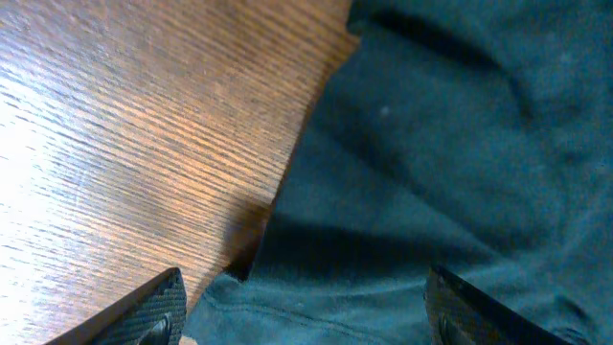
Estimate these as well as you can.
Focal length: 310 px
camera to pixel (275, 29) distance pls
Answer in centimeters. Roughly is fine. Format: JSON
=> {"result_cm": 8}
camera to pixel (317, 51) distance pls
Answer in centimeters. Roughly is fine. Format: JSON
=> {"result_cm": 9}
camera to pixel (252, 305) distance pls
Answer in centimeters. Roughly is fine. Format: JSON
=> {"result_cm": 12}
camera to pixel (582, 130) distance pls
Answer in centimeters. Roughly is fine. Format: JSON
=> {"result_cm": 11}
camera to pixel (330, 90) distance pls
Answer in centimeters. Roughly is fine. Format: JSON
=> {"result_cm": 9}
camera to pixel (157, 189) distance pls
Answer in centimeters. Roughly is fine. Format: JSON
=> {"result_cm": 10}
